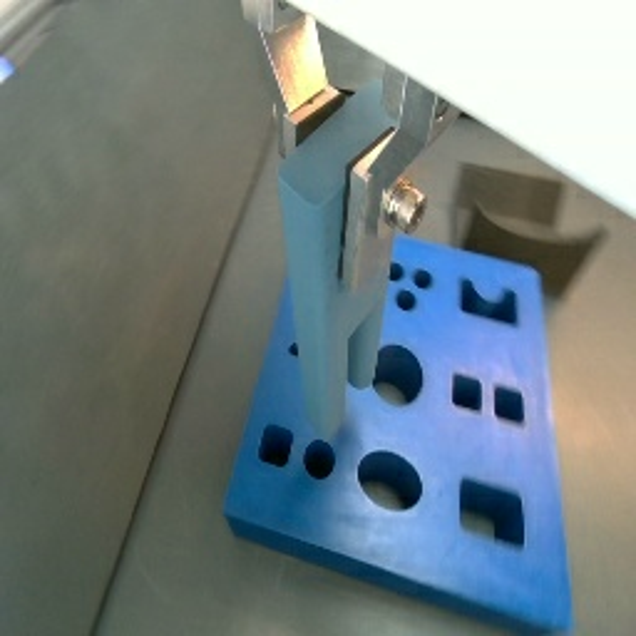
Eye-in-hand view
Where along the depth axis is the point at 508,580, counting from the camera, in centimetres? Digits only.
24.7
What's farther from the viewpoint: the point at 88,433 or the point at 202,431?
point at 202,431
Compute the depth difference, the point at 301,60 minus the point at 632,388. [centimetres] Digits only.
-24.4
